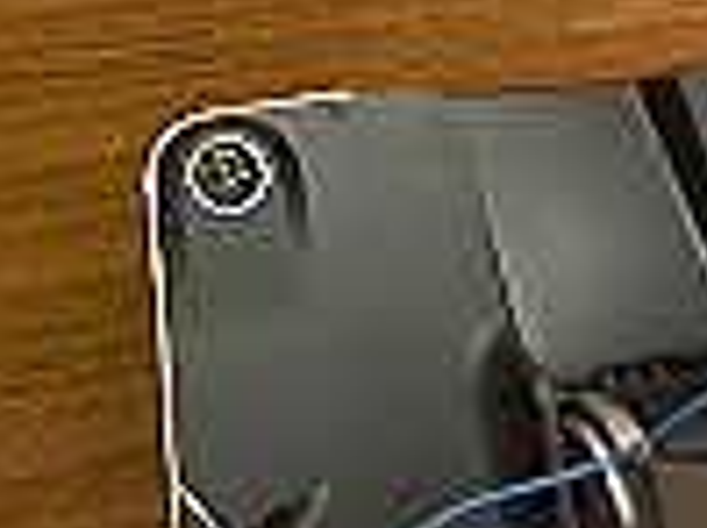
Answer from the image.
Input: Say the depth of pixel <289, 310>. Report lengths in mm.
Output: 438 millimeters
Input: Say the depth of pixel <339, 267>. Report lengths in mm.
Output: 448 millimeters
Input: Say the depth of pixel <89, 388>. Report lengths in mm.
Output: 687 millimeters
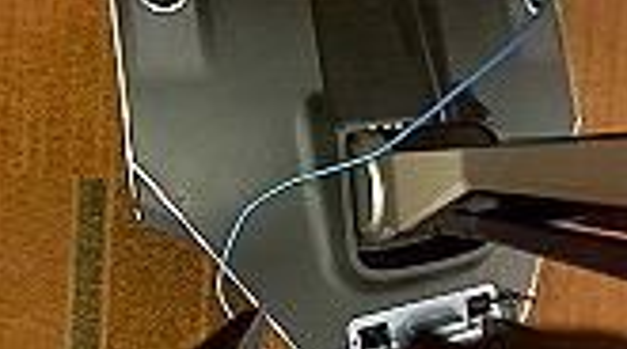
Input: Say the depth of pixel <256, 115>. Report lengths in mm.
Output: 407 millimeters
Input: Say the depth of pixel <165, 297>. Report lengths in mm.
Output: 659 millimeters
Input: Say the depth of pixel <112, 335>. Report lengths in mm.
Output: 636 millimeters
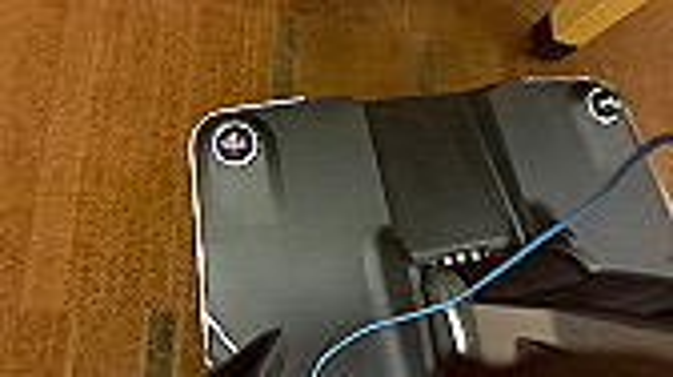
Input: Say the depth of pixel <138, 198>. Report lengths in mm.
Output: 674 millimeters
Input: Say the depth of pixel <666, 58>. Report lengths in mm.
Output: 983 millimeters
Input: Say the depth of pixel <650, 34>. Report lengths in mm.
Output: 988 millimeters
